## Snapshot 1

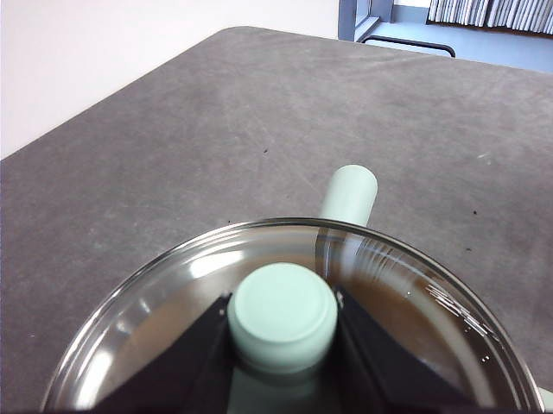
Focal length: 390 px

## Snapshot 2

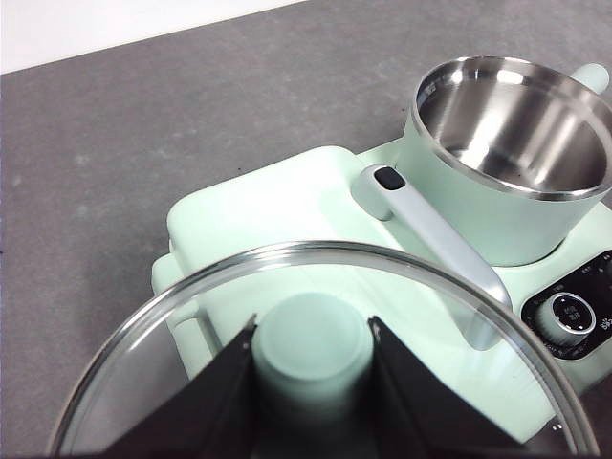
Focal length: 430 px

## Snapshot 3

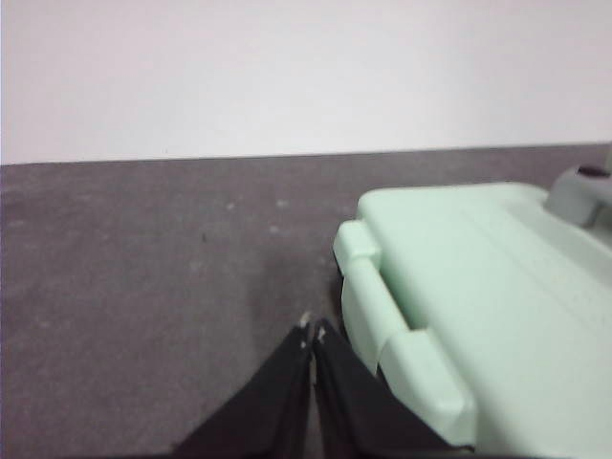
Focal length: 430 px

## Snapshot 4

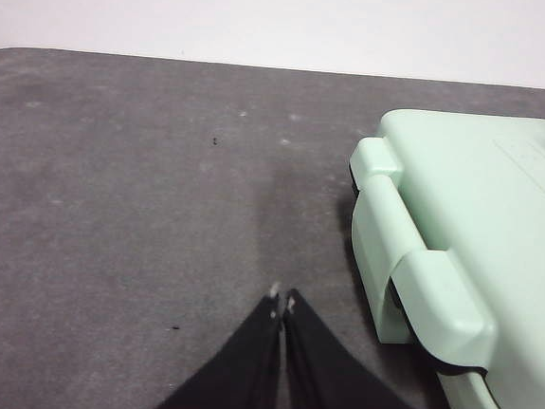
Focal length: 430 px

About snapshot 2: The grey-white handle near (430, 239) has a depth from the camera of 10.8 inches.
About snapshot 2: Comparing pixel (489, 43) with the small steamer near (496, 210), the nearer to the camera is the small steamer near (496, 210).
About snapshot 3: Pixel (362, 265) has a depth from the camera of 11.0 inches.
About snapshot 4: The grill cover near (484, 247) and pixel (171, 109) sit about 15.7 inches from each other.
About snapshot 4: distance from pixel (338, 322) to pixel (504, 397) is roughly 4.4 inches
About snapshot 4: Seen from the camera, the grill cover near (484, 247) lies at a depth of 7.7 inches.
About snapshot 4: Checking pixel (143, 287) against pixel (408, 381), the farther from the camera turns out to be pixel (143, 287).
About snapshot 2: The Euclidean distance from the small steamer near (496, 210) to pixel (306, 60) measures 15.5 inches.
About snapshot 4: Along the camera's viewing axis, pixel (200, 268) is 11.4 inches out.
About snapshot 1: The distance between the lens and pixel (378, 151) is 18.7 inches.
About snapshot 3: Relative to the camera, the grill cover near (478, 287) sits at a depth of 9.3 inches.
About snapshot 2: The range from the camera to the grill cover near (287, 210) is 12.9 inches.
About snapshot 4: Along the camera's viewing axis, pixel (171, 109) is 19.9 inches out.
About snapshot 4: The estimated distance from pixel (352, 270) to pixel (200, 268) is 4.1 inches.
